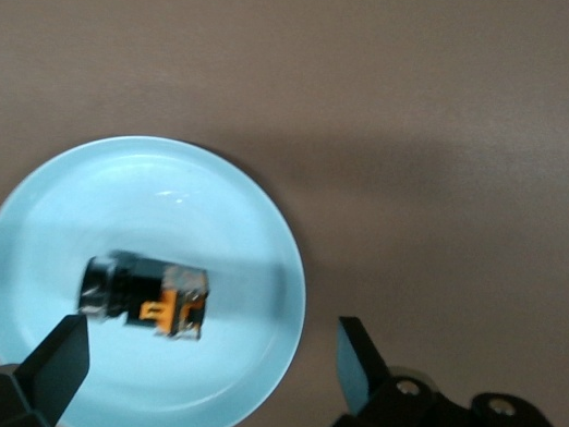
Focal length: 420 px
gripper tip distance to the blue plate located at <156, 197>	0.10m
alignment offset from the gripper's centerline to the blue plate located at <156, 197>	0.04m to the left / 0.04m up
